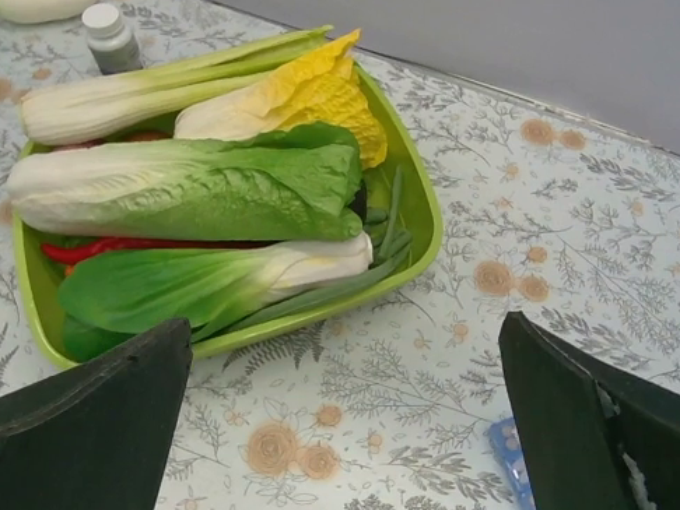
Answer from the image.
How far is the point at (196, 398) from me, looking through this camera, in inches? 19.1 in
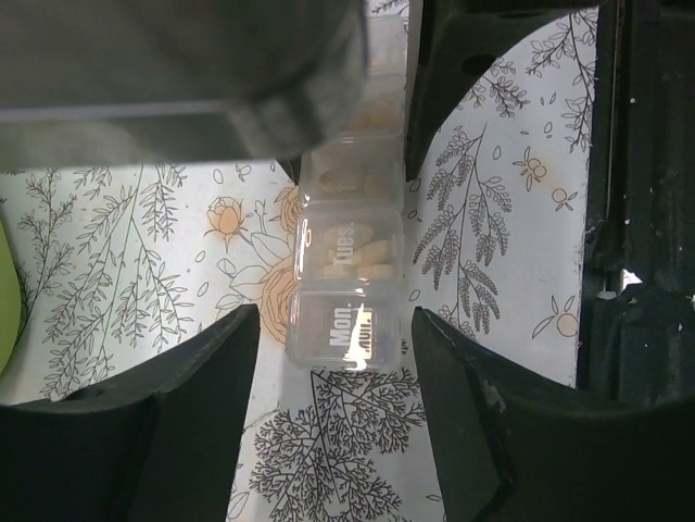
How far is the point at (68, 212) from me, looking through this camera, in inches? 8.5 in
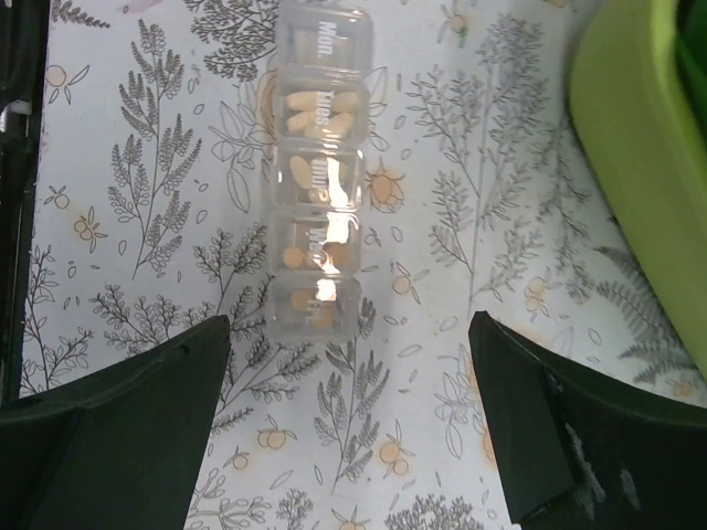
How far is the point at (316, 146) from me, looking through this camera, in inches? 8.0 in
